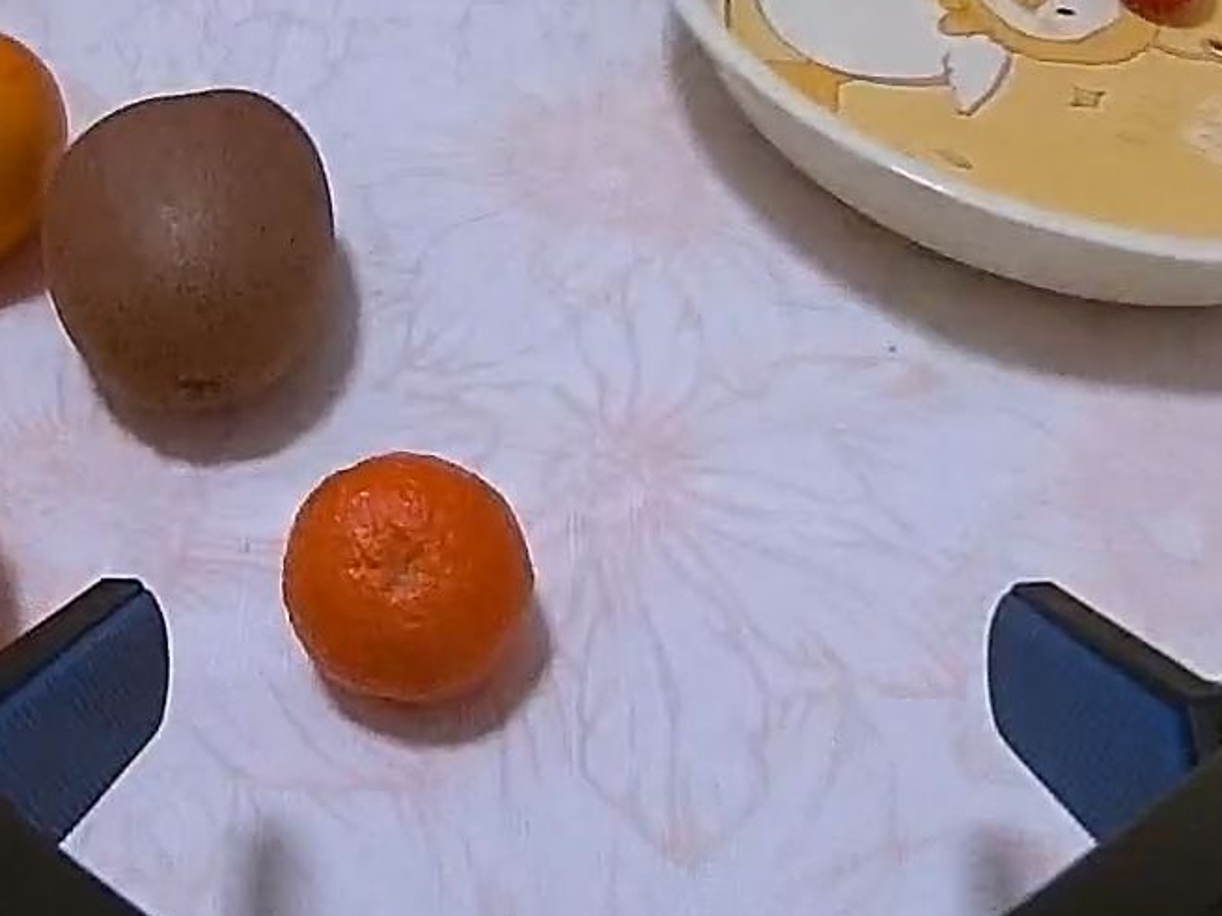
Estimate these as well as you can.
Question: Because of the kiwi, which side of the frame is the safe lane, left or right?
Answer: right

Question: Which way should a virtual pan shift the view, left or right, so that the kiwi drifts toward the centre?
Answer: left

